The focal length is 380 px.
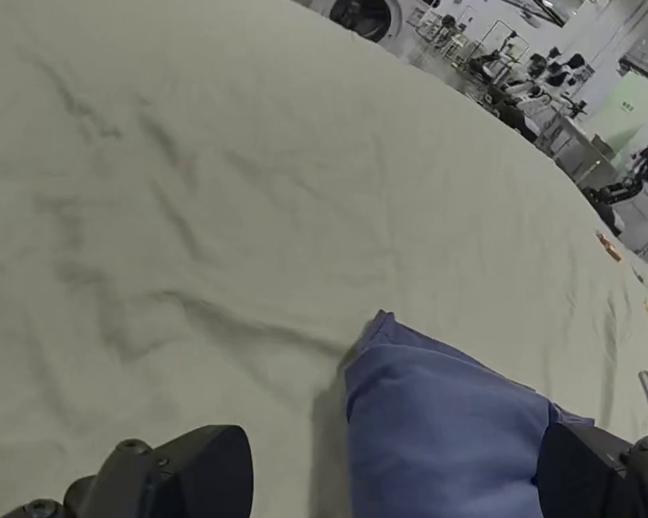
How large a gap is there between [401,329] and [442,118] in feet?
1.924

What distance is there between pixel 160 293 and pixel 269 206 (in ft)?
0.366

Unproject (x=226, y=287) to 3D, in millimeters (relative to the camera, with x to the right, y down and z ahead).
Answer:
(-55, 16, 211)

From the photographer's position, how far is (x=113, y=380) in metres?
0.147

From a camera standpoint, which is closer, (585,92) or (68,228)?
(68,228)

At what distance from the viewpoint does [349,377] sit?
20.6cm

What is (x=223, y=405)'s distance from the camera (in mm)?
167

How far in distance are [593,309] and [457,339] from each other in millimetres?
357

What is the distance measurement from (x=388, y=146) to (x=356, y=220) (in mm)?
188

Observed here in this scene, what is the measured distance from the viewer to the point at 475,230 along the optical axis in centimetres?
42.7

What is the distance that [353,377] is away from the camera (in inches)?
8.10

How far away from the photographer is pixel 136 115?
261mm

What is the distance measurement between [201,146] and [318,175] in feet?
0.348

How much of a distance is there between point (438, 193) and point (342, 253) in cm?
21.7

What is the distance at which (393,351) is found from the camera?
21.1 centimetres

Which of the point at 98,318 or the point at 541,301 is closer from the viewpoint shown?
the point at 98,318

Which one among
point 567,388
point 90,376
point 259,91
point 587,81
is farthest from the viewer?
point 587,81

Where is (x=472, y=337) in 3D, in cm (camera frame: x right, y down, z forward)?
(12.1, 6.6, 29.1)

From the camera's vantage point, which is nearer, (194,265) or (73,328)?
(73,328)

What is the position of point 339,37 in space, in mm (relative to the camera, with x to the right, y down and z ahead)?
(16, -497, 764)

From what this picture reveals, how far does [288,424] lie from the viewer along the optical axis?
17.6 centimetres

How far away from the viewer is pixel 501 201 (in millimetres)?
550

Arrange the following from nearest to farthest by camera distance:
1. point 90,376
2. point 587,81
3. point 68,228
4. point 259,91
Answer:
point 90,376 → point 68,228 → point 259,91 → point 587,81
